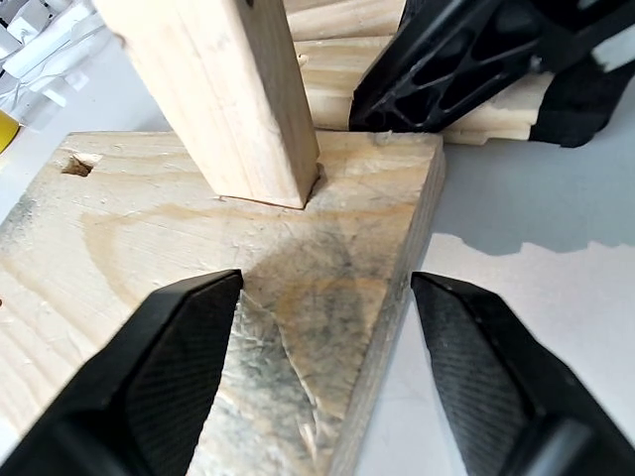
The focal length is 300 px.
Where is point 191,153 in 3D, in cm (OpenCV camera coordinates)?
(-4.7, -3.8, 10.8)

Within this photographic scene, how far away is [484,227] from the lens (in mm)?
114

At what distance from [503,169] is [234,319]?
118mm

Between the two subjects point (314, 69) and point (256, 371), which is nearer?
point (256, 371)

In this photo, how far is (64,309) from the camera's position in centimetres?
12.7

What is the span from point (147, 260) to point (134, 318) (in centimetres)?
6.8

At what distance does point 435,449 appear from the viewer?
3.52 inches

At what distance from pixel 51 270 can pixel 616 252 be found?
0.227m

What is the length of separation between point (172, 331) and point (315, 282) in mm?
43

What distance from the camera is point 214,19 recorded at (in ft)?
0.222

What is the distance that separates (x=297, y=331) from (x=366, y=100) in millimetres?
94

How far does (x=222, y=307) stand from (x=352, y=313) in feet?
0.119

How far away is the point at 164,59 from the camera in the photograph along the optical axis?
0.080m

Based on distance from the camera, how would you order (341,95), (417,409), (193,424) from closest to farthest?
(193,424), (417,409), (341,95)

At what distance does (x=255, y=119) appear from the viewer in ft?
0.279

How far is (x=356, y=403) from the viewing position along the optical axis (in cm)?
8.2

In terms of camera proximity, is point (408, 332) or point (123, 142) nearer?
point (408, 332)

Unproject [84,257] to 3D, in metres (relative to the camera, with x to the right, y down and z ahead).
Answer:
(-0.108, -0.001, 0.136)

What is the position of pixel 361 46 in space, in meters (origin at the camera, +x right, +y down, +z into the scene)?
(0.019, -0.107, 0.152)

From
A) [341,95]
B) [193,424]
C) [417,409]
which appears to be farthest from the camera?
[341,95]

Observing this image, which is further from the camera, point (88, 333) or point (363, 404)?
point (88, 333)

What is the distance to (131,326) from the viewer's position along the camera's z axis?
6.1cm

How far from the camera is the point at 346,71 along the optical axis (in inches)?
5.69
